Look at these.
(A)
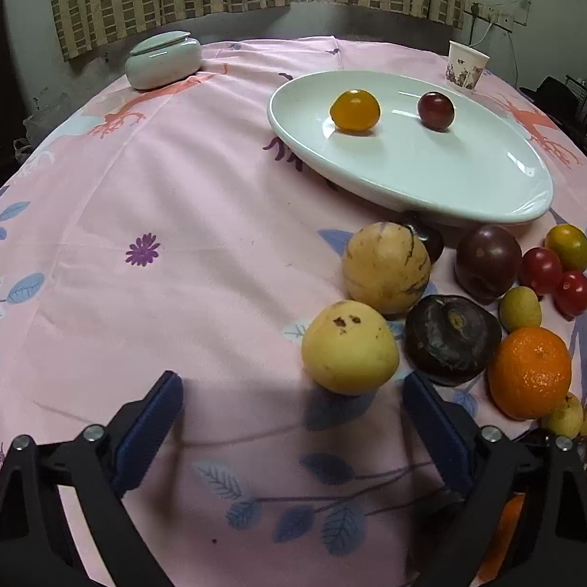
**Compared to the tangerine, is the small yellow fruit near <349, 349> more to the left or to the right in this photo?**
Left

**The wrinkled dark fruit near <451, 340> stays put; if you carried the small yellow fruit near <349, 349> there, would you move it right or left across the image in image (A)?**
Right

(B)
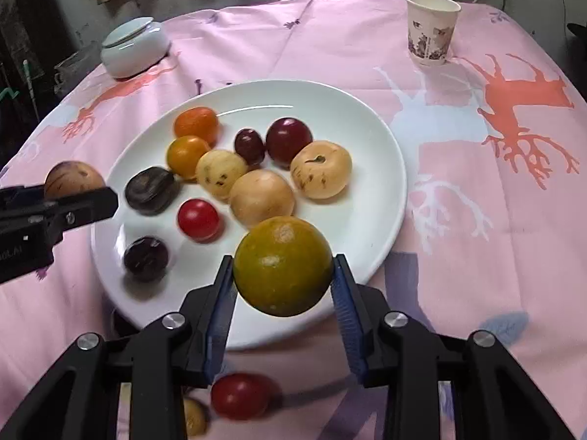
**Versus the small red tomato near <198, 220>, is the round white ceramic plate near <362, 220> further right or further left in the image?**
Right

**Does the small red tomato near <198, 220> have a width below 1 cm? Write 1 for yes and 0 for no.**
0

